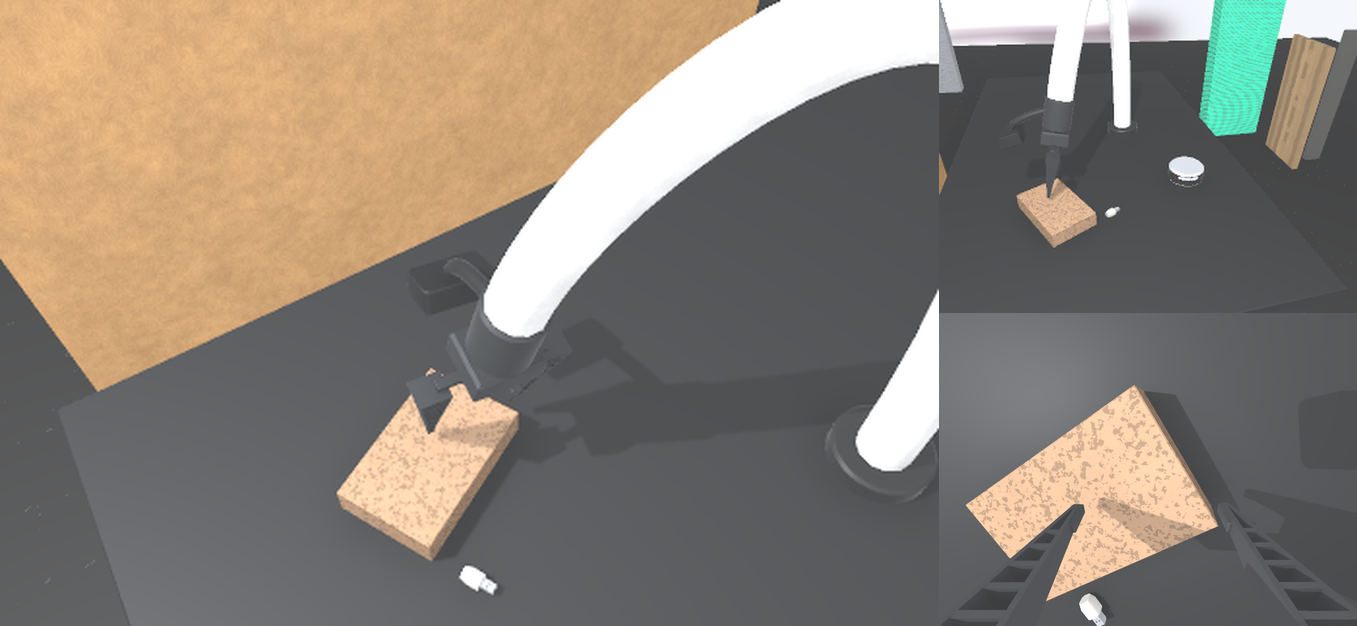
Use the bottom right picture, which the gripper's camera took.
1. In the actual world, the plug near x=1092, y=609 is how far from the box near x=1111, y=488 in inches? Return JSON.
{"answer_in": 5.2}
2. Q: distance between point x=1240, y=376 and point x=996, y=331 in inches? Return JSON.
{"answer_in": 6.6}
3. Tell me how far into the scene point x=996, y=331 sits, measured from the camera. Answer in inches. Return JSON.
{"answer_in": 5.5}
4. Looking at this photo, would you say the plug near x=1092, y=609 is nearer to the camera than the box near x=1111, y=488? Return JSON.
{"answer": false}
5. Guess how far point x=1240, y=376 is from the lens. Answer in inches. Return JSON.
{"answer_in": 5.0}
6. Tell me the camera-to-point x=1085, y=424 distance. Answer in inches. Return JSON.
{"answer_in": 4.5}
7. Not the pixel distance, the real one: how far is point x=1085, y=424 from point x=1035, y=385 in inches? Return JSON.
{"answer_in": 2.6}
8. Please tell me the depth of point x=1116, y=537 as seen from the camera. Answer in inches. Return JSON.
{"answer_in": 5.2}
